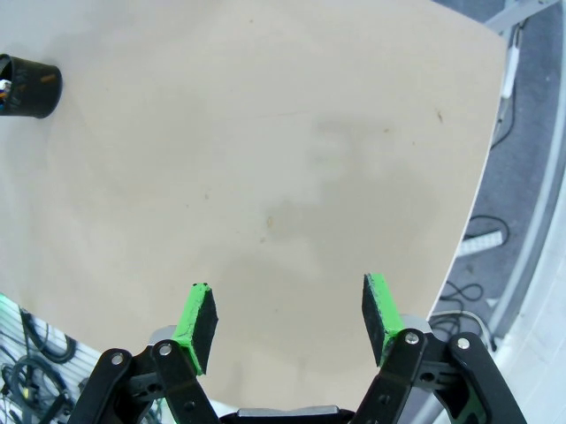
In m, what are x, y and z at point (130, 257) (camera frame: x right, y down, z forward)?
(-0.196, 0.050, 0.377)

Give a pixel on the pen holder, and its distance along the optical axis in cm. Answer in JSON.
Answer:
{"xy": [26, 86], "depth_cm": 27.6}

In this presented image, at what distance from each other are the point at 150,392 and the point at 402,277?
32.4cm

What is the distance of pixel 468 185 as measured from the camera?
1.075 ft

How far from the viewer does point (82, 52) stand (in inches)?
12.97

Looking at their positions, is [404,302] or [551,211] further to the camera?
[551,211]

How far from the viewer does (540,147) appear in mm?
1115

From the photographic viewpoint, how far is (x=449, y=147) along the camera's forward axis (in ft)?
1.056

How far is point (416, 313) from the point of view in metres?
0.361

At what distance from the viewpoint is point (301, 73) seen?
1.050ft

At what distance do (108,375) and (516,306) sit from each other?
68.99 inches

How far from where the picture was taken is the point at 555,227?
111.4 cm

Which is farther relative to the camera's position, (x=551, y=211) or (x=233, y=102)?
(x=551, y=211)

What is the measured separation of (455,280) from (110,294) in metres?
1.355

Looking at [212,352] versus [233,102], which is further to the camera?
[212,352]

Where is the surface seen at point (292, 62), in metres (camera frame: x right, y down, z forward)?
(0.009, -0.169, 0.318)

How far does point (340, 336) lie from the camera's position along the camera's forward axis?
37.5 cm

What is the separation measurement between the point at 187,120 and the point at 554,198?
63.84 inches
